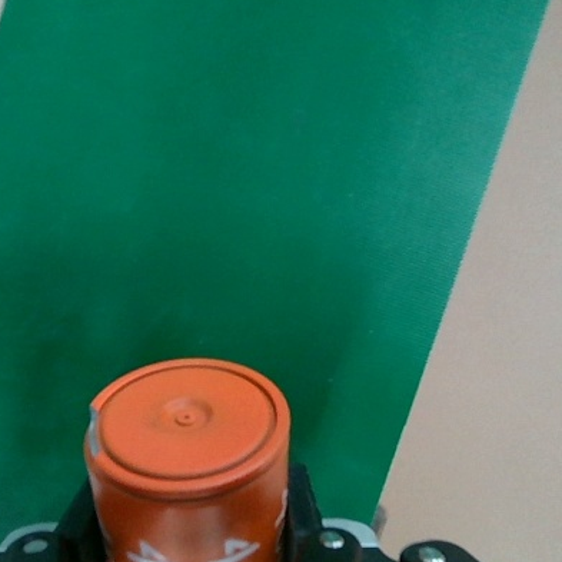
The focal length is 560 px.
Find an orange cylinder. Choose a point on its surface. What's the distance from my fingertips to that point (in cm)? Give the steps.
Where the fingertips would meet: at (199, 494), depth ≈ 16.4 cm
Orange cylinder: at (188, 435), depth ≈ 11.3 cm
Ahead = object depth − fingertip depth = 11.3 − 16.4 = -5.1 cm
Right of the fingertips ≈ 0.1 cm
Down from the fingertips ≈ -3.2 cm
Straight-line distance = √(ahead² + right² + down²) = √((-5.1)² + 0.1² + (-3.2)²) = 6.0 cm
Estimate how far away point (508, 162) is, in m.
0.26
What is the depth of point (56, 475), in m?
0.16
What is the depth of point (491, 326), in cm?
27.0
